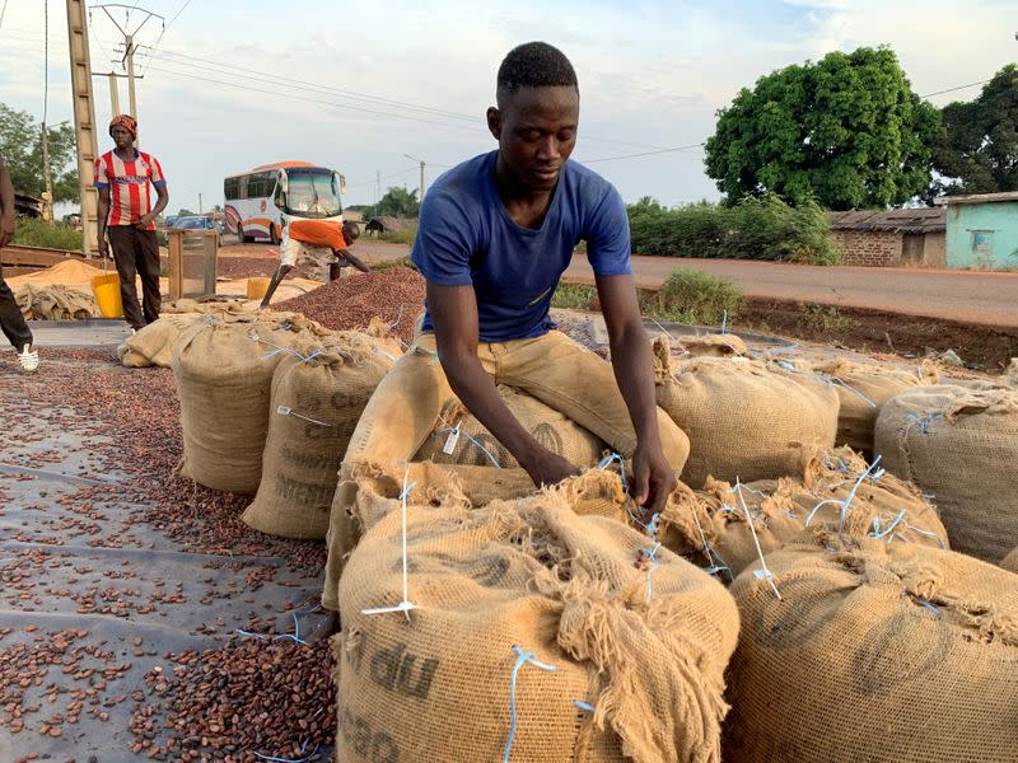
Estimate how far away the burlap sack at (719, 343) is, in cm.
318.8
